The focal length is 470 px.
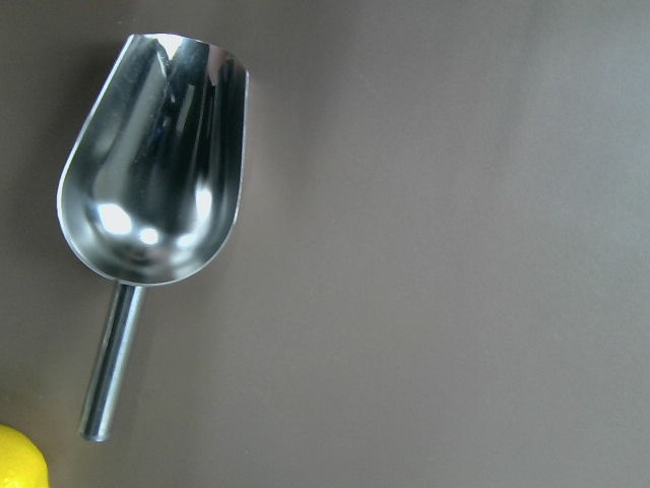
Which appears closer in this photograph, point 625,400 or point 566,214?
point 566,214

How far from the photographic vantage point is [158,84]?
10.74 inches

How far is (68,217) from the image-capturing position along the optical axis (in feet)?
0.855

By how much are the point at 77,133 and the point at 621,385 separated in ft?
1.344

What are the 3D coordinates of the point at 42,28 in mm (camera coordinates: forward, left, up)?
(280, 170, 128)

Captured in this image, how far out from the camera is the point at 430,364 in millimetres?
330

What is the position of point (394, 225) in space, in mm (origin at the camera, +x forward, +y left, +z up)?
(311, -45, 11)

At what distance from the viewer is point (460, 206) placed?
1.021ft

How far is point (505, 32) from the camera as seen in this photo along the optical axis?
0.961 ft

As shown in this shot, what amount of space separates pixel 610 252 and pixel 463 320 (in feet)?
0.363

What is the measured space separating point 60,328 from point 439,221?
262 mm

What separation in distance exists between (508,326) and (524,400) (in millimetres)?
58

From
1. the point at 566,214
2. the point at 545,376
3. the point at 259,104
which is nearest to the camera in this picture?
the point at 259,104

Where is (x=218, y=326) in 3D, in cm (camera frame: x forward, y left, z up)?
(31.8, 7.3, -5.7)

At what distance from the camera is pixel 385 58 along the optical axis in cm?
29.2

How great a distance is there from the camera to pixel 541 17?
293 mm

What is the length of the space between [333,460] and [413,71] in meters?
0.272

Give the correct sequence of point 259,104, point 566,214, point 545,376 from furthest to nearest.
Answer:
point 545,376 > point 566,214 > point 259,104

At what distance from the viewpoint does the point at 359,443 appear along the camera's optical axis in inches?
13.30

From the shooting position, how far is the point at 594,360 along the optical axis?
335 millimetres

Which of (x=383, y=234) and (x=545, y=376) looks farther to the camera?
(x=545, y=376)

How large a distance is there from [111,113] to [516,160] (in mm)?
251
